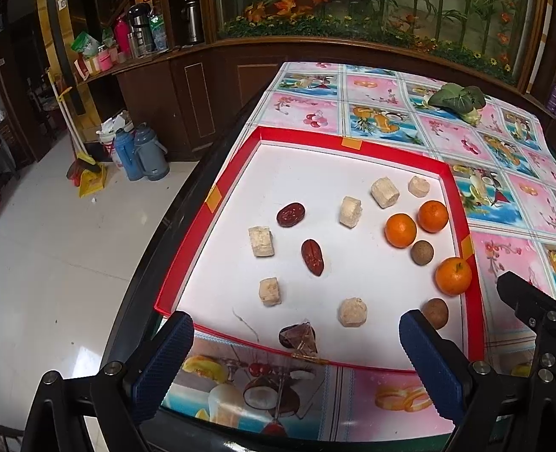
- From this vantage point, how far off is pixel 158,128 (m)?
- Somewhere near 1.432 m.
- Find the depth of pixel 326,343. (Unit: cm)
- The camera is 18.2 cm from pixel 326,343.
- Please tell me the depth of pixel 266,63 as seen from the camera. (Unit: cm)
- Estimated at 119.1 cm.
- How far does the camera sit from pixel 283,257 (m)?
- Pixel 283,257 sits about 0.232 m away.
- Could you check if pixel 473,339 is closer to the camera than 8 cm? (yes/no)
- No
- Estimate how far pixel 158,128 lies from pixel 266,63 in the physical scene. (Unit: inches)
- About 30.0 in, straight-line.
